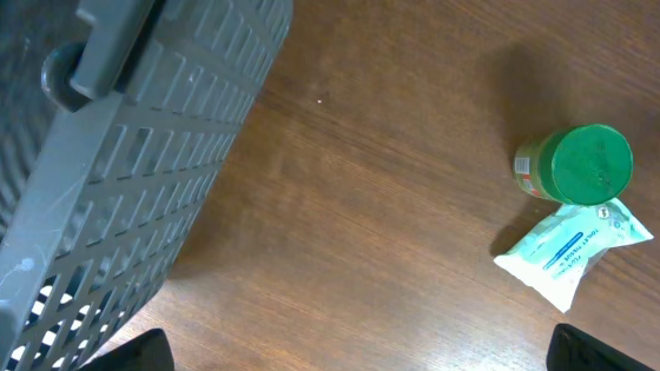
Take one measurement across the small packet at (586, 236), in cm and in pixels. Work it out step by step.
Actual size ≈ 11.5 cm
Edges: (529, 285), (624, 205)
Apparent size = √((624 - 529)² + (285 - 205)²) = 124 px
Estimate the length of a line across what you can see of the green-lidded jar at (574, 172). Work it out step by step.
Actual size ≈ 6.1 cm
Edges: (567, 130), (580, 204)
Apparent size = √((580 - 567)² + (204 - 130)²) = 75 px
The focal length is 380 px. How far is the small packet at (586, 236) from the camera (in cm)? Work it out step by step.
Distance from the camera = focal length · actual size / apparent size = 380 · 11.5 / 124 = 35.2 cm
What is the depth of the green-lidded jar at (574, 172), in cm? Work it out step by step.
Distance from the camera = focal length · actual size / apparent size = 380 · 6.1 / 75 = 30.9 cm
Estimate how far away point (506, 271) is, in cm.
40.0
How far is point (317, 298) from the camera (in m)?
0.41
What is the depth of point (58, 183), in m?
0.15
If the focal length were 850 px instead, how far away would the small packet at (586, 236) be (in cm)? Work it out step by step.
Distance from the camera = focal length · actual size / apparent size = 850 · 11.5 / 124 = 78.8 cm
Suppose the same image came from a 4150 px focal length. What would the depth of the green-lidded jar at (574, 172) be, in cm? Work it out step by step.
Distance from the camera = focal length · actual size / apparent size = 4150 · 6.1 / 75 = 337.5 cm
